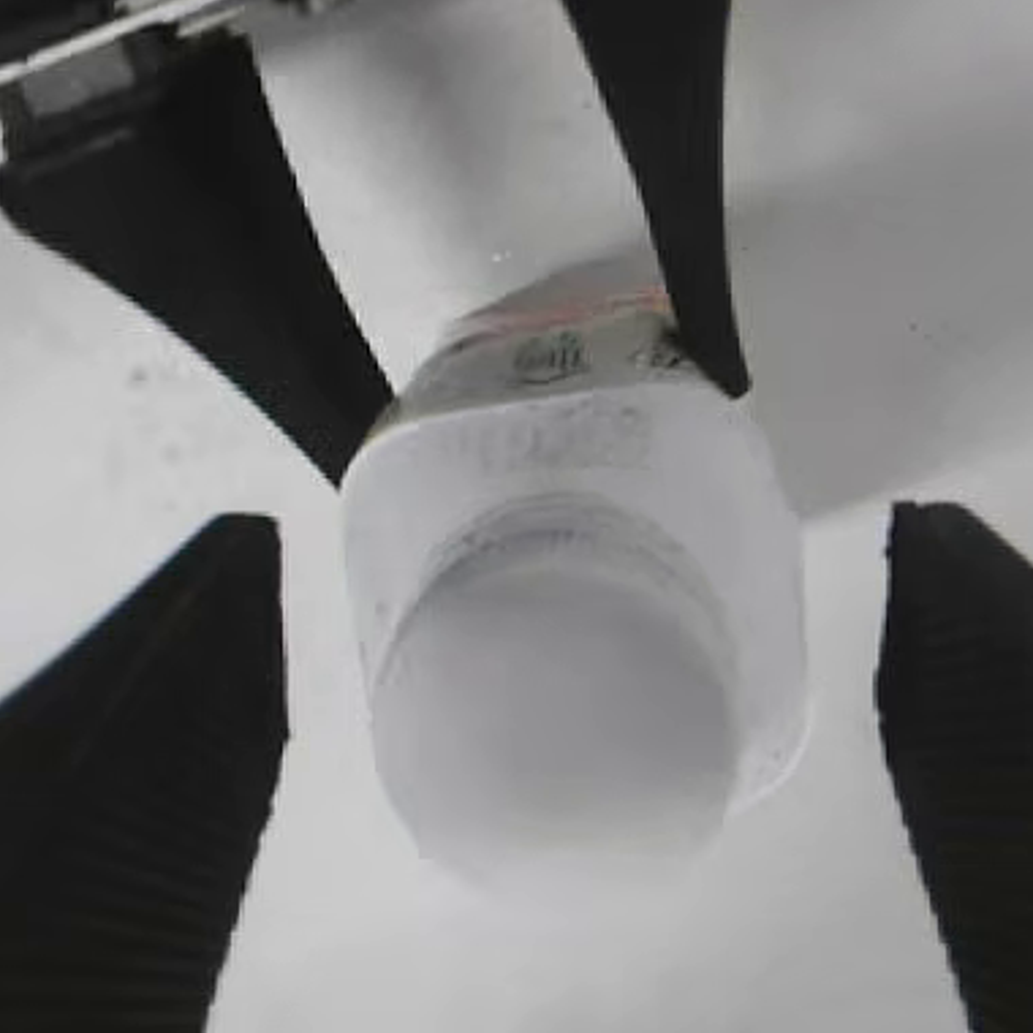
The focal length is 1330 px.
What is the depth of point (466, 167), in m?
0.257
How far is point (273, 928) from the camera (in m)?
0.281
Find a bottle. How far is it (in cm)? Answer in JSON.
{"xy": [577, 558], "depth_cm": 13.7}
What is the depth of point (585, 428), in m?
0.161
